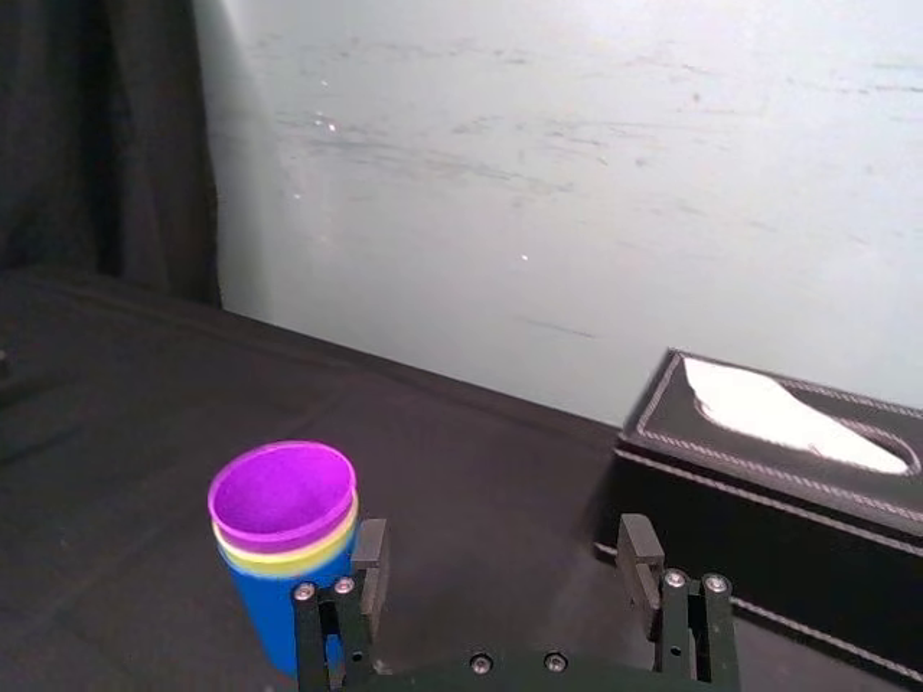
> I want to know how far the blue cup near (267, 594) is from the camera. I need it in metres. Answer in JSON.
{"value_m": 0.248}
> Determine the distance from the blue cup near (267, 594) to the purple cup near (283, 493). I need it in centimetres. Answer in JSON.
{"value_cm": 5.1}
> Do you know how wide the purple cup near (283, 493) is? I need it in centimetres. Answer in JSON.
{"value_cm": 6.3}
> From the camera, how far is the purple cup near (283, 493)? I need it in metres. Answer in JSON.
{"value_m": 0.284}
